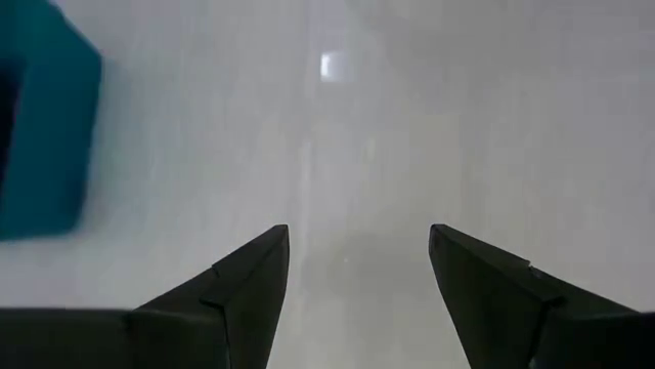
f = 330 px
1. In this picture, how far from the camera is the spot at pixel (174, 134)?
about 27.5 cm
2. Could you estimate how far the spot at pixel (416, 21) is from the camera?
about 26.9 cm
3. Less than 50 cm between the lens and the spot at pixel (134, 276)? Answer yes or no.
yes
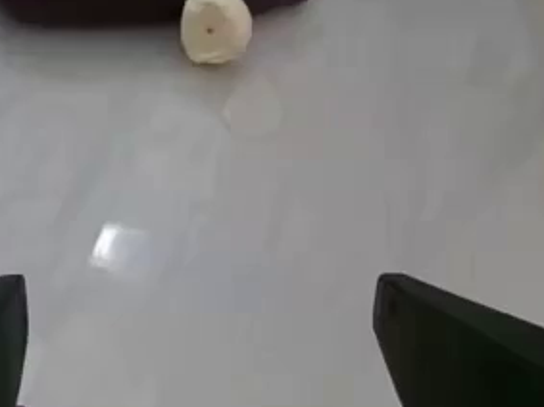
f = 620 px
4. In this picture, how far from the camera is the spot at pixel (250, 342)?
about 20.4 cm
5. Could you estimate how far the spot at pixel (514, 154) is from the camera?
about 30.2 cm
6. Less than 36 cm between the lens and the spot at pixel (289, 402)? Answer yes or no.
yes
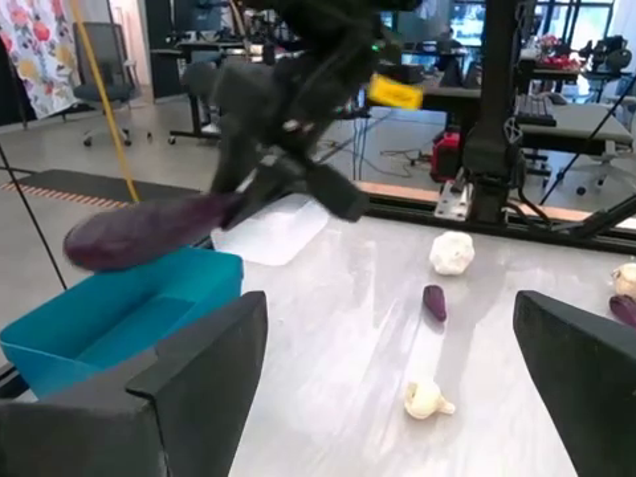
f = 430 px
7. In this picture, how far from the camera is the spot at pixel (337, 44)?
about 32.0 cm
8. Could you estimate how far the spot at pixel (631, 233) is from the camera?
about 61.7 cm
9. Less than 200 cm between the lens and the spot at pixel (113, 199)? Answer yes or no.
no
